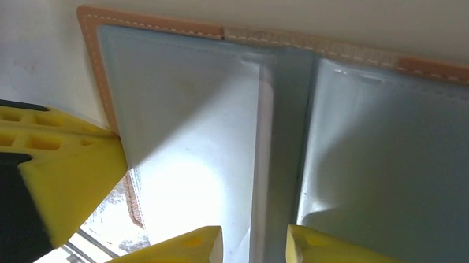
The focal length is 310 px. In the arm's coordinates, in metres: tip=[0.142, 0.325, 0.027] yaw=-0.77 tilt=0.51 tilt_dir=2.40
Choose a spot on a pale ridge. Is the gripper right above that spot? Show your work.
Pale ridge: pixel (264, 170)
Going straight down, the gripper lands at: (260, 234)
Error right in the picture ≈ 0.000 m
Error up in the picture ≈ 0.024 m
Picture right, in the arm's axes = (cos(yaw), sin(yaw)) = (cos(-0.77), sin(-0.77)) = (0.718, -0.696)
Picture up, in the arm's axes = (-sin(yaw), cos(yaw)) = (0.696, 0.718)
Move = error right · picture right + error up · picture up = 0.000 · (0.718, -0.696) + 0.024 · (0.696, 0.718) = (0.017, 0.017) m
Target = tip + move = (0.142, 0.325) + (0.017, 0.017) = (0.159, 0.342) m
Length of the move = √(0.017² + 0.017²) = 0.024 m
Lined up (within 0.02 m)? 0.024 ≥ 0.02, so no
